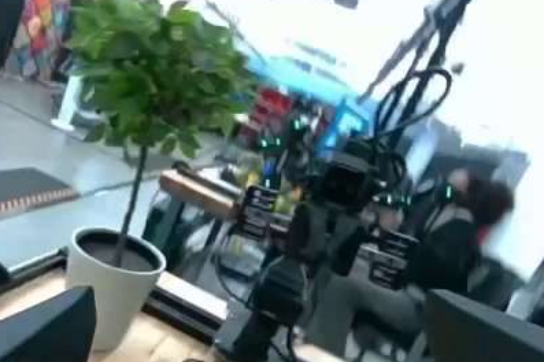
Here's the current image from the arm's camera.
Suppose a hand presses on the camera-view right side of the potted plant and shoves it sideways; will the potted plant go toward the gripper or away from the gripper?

away from the gripper

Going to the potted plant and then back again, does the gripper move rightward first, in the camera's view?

no

